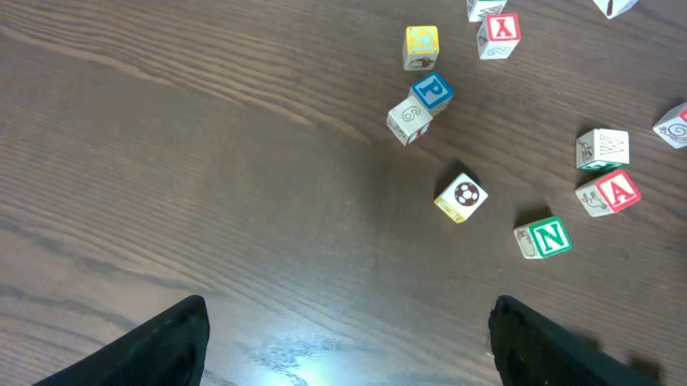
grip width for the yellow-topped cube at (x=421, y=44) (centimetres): 3
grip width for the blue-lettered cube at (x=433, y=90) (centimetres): 4
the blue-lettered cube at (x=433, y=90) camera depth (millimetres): 325
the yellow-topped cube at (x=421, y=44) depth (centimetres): 34
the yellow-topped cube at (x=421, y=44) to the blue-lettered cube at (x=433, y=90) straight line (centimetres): 5
